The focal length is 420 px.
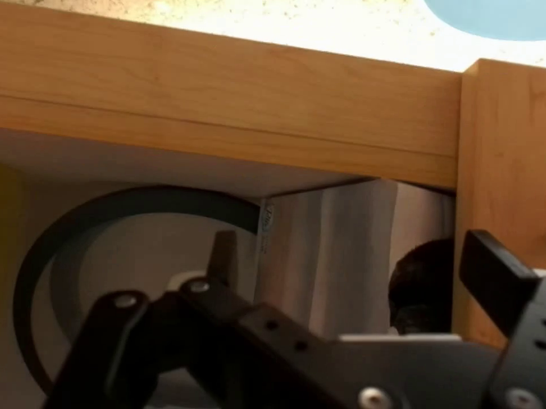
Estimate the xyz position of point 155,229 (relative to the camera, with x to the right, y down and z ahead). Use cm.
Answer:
(-9.8, 2.1, 35.0)

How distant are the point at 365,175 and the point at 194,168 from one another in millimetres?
97

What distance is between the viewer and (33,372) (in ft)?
1.222

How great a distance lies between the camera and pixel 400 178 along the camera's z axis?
21.6 centimetres

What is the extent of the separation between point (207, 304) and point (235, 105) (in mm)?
131

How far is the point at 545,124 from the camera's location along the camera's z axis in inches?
8.16

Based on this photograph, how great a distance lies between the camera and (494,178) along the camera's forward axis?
20.1 centimetres

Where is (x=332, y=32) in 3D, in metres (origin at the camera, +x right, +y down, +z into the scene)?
(0.080, -0.232, 0.563)

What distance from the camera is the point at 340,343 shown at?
0.086 meters

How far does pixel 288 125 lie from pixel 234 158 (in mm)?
33

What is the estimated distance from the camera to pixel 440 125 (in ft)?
0.730

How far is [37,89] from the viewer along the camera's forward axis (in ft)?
0.672

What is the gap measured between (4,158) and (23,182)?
54 millimetres

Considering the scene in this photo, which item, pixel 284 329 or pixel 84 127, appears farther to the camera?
pixel 84 127

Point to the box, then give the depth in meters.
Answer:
[329, 256], 0.240 meters

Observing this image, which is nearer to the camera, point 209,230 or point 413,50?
point 209,230

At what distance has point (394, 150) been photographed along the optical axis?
218mm

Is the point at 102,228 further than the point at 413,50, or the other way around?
the point at 413,50

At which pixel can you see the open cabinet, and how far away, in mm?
(191,101), 211 mm
